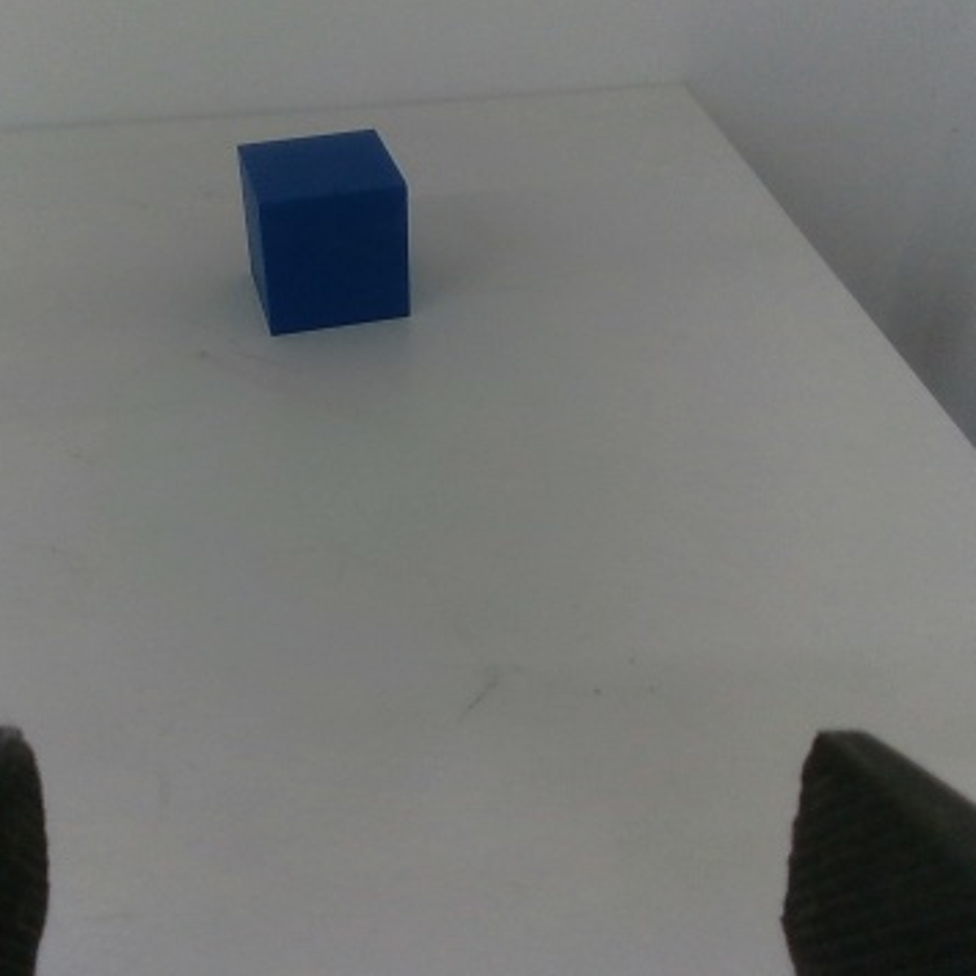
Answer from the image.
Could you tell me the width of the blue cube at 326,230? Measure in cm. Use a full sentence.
To fit around the blue cube at 326,230, the fingers should spread 5.4 centimetres.
